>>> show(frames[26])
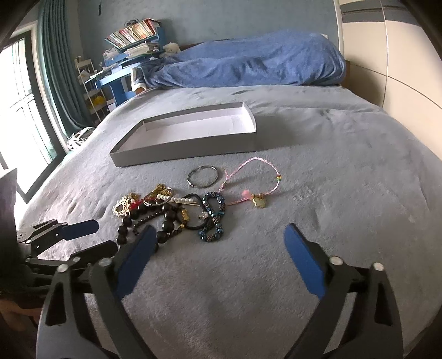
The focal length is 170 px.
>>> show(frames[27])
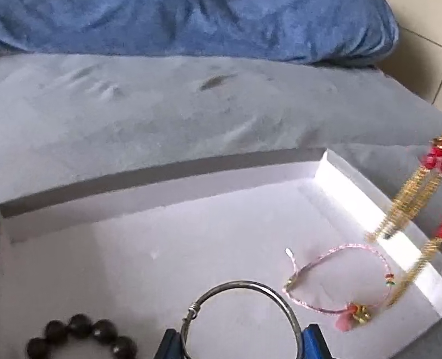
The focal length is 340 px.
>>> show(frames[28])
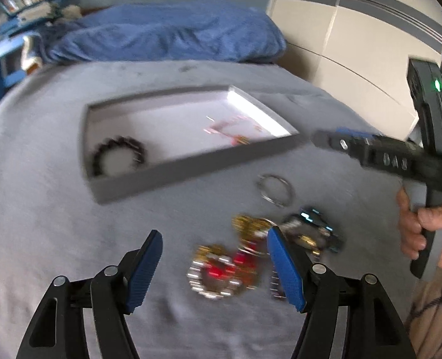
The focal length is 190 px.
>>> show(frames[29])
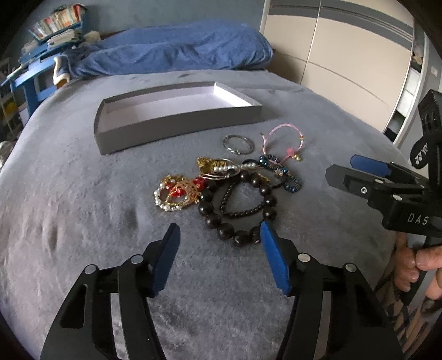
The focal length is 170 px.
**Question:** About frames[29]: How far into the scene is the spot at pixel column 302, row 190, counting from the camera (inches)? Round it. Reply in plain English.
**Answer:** Looking through the camera, the spot at pixel column 302, row 190 is about 8in away.

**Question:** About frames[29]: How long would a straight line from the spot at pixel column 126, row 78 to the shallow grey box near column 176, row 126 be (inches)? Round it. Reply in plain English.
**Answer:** The real-world distance between the spot at pixel column 126, row 78 and the shallow grey box near column 176, row 126 is approximately 25in.

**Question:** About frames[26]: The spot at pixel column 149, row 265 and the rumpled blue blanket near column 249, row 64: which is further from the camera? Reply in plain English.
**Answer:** In terms of distance to the camera, between the spot at pixel column 149, row 265 and the rumpled blue blanket near column 249, row 64 the larger belongs to the rumpled blue blanket near column 249, row 64.

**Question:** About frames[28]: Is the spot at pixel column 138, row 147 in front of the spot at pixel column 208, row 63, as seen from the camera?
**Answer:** Yes.

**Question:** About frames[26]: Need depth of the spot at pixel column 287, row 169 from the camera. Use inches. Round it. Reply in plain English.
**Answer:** From the lens, the spot at pixel column 287, row 169 is about 9in away.

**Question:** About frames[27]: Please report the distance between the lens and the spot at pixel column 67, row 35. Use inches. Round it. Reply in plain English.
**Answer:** Relative to the camera, the spot at pixel column 67, row 35 sits at a depth of 27in.

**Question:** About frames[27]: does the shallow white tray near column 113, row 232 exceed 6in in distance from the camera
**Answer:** Yes.

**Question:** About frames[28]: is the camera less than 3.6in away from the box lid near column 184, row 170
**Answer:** No.

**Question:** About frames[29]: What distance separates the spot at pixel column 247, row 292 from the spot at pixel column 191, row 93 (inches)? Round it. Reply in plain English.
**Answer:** The spot at pixel column 191, row 93 lies at a distance from the spot at pixel column 247, row 292 of about 17in.

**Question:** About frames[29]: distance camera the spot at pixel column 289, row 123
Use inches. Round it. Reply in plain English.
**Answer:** The camera depth at the spot at pixel column 289, row 123 is 14in.

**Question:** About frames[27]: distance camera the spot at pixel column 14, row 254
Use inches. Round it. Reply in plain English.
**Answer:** Relative to the camera, the spot at pixel column 14, row 254 sits at a depth of 8in.

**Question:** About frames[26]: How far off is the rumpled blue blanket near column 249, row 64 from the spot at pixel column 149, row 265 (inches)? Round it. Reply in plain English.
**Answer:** The straight-line distance between the spot at pixel column 149, row 265 and the rumpled blue blanket near column 249, row 64 is 41in.

